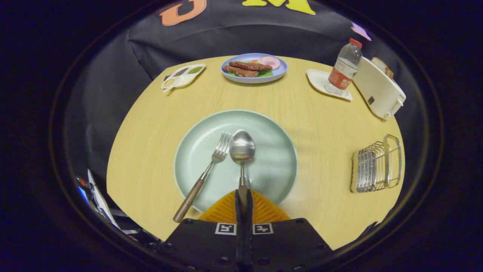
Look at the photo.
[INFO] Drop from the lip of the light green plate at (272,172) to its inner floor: 2.4 cm
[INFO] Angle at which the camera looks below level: 62°
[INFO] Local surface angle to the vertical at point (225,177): 89°
